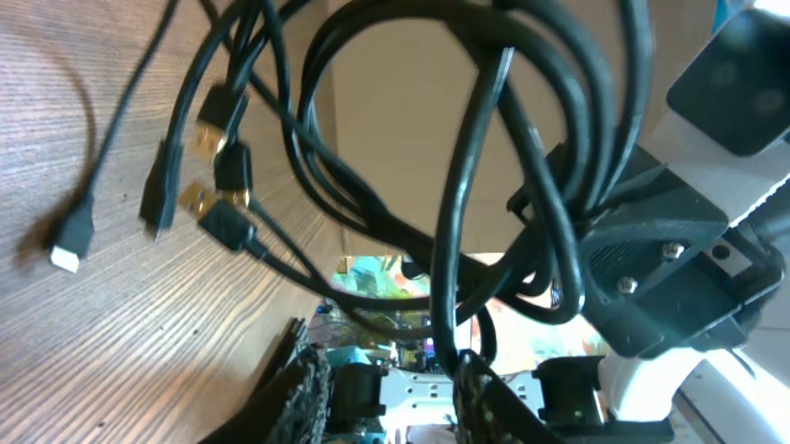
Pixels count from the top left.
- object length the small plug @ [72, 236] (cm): 5
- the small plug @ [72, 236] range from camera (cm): 25
